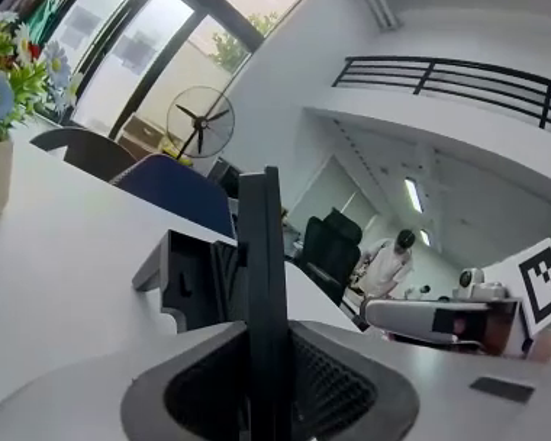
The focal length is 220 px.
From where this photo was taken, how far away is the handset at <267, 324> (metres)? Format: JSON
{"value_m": 0.09}
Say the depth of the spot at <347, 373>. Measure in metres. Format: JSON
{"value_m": 0.07}
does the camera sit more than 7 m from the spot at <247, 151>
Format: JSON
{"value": false}
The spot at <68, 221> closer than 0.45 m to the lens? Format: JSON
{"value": true}
